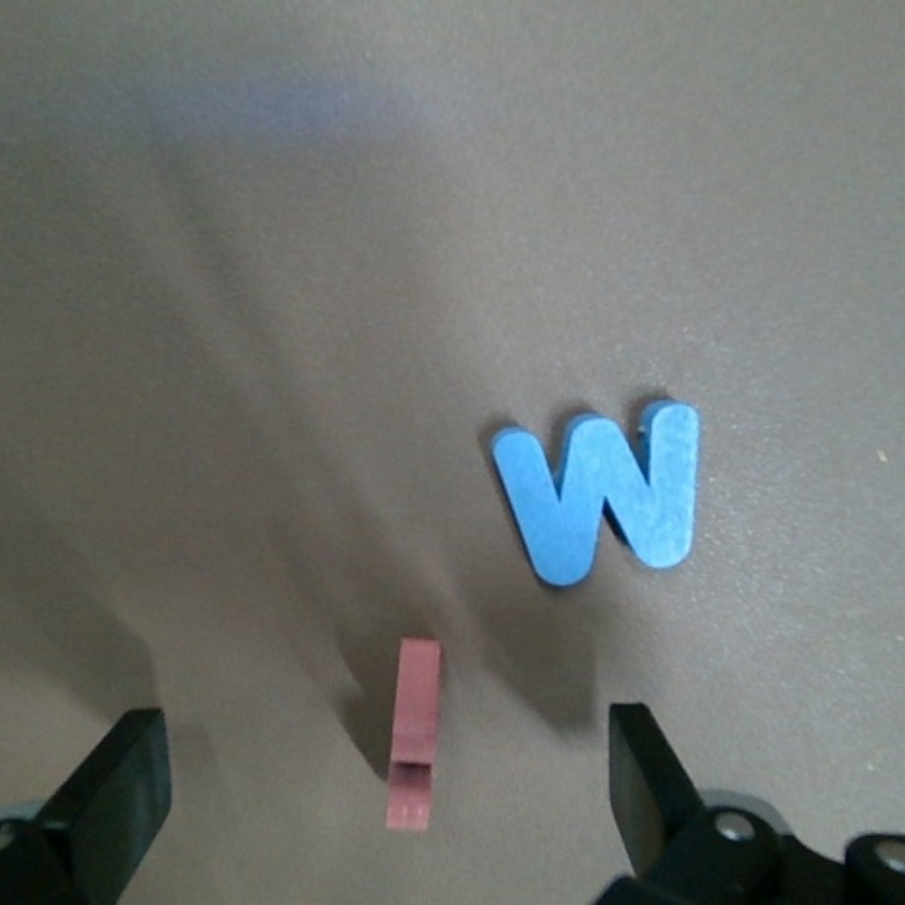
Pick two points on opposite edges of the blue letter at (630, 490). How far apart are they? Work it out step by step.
Actual size ≈ 3.6 cm
Edge pixels: (513, 511), (695, 479)
Size in pixels = √((695 − 513)² + (511 − 479)²) = 185 px
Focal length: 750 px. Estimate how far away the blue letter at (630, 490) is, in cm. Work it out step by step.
Distance = focal length × actual size / size in pixels = 750 × 3.6 / 185 = 14.6 cm
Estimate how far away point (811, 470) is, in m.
0.15
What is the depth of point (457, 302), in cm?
14.5
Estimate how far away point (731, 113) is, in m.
0.14
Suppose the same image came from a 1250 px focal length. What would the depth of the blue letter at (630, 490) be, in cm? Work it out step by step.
Distance = focal length × actual size / size in pixels = 1250 × 3.6 / 185 = 24.3 cm
